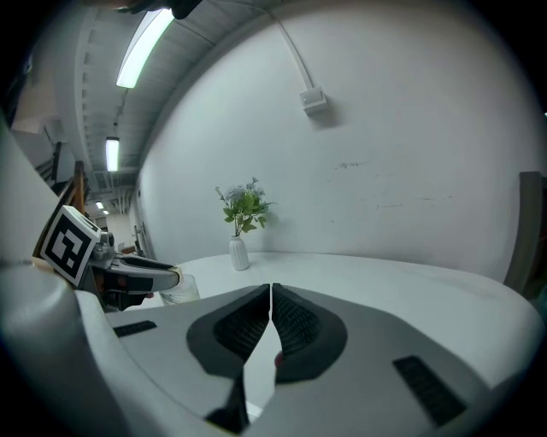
Work out whether point (x=221, y=110) or point (x=285, y=176) is the more distant one.

point (x=221, y=110)

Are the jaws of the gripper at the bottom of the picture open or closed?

The gripper's jaws are closed, with their tips touching or nearly touching.

Compare the depth of the point @ (x=174, y=289) and point (x=237, y=152). Which is farther?

point (x=237, y=152)

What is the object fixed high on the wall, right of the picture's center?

It is a small, pale box with a conduit running up from it.

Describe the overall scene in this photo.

A gripper in the foreground faces a white table with a rounded edge, set against a plain white wall. A white vase of green foliage stands on the table, and another gripper-like device with a black-and-white square marker is at the left, near a clear glass. Bright strip lights hang from the ceiling at the upper left.

